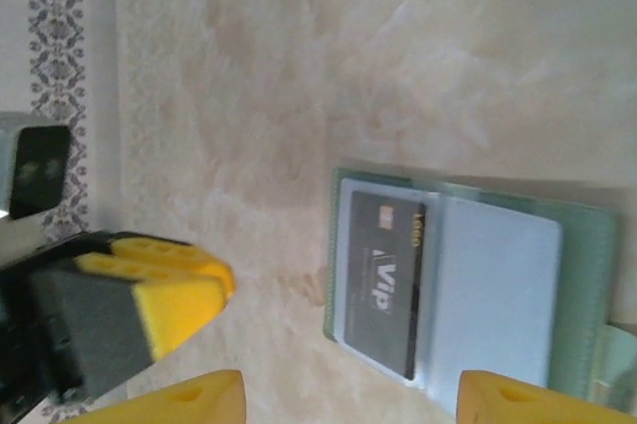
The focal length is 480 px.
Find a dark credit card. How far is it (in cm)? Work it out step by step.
Position in the image: (386, 224)
Opposite edges: (377, 360), (389, 198)
Apparent span = √((389 − 377)² + (360 − 198)²) = 162 px
Real span ≈ 8.4 cm
Depth = focal length × real span ÷ apparent span = 480 × 8.4 ÷ 162 = 24.9 cm
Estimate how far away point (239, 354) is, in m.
0.405
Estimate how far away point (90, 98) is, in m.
0.737
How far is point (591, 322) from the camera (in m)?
0.172
